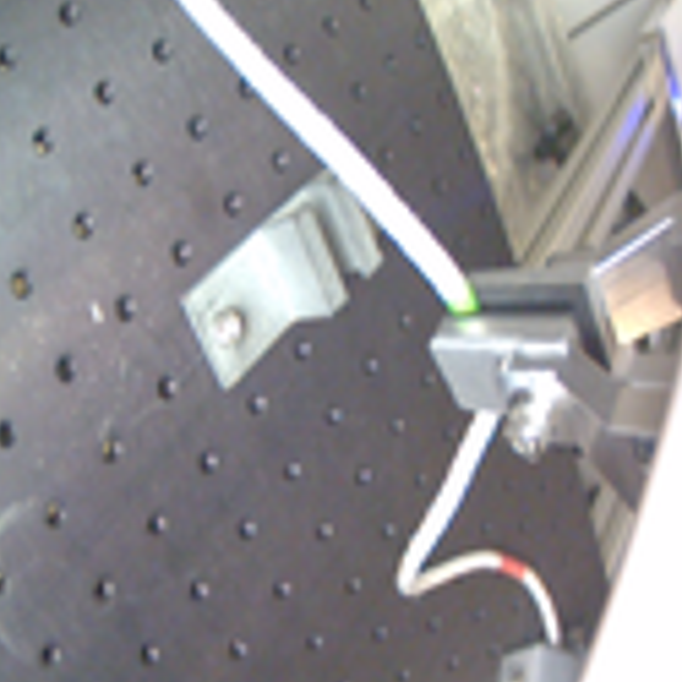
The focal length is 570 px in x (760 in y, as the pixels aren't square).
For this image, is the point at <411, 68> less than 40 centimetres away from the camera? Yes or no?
yes

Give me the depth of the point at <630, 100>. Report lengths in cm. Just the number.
45.3

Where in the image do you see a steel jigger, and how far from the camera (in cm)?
no steel jigger in this image

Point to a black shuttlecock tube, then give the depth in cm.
no black shuttlecock tube in view

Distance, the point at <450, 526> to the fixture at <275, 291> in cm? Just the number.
12.6

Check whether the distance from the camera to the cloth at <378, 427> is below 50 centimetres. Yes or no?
not in this picture

